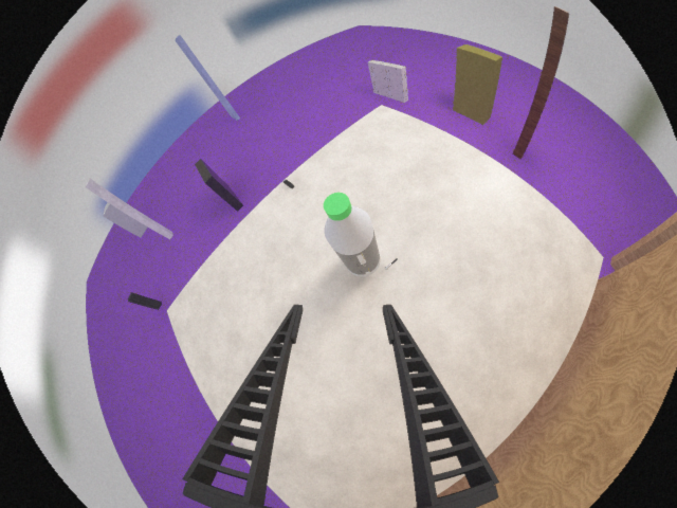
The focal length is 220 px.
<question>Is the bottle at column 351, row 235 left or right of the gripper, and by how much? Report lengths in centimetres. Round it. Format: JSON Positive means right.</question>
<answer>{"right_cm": 1}</answer>
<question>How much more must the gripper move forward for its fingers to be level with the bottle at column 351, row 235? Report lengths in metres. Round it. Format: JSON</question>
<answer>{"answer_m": 0.14}</answer>
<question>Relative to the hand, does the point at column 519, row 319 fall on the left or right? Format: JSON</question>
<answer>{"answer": "right"}</answer>
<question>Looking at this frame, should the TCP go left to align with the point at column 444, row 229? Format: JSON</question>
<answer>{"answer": false}</answer>
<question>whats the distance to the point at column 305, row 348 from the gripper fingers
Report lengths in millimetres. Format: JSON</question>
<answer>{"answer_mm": 282}</answer>
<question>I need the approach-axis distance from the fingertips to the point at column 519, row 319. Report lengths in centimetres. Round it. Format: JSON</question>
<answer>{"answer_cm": 11}</answer>
